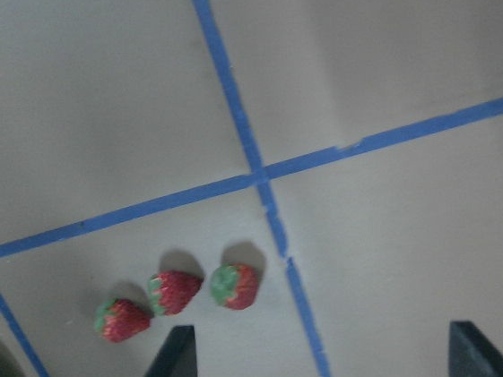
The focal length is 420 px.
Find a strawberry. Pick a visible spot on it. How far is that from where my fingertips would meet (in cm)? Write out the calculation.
Where the fingertips would meet: pixel (319, 333), depth: about 16.0 cm
Strawberry: pixel (120, 320), depth: about 30.0 cm
Ahead = object depth - fingertip depth = 30.0 - 16.0 = 14.0 cm
Right of the fingertips: about -13.3 cm
Down from the fingertips: about 4.1 cm
Straight-line distance = sqrt(ahead^2 + right^2 + down^2) = sqrt(14.0^2 + (-13.3)^2 + 4.1^2) = 19.7 cm
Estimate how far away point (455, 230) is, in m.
0.277
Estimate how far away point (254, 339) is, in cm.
31.9
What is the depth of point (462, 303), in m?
0.293
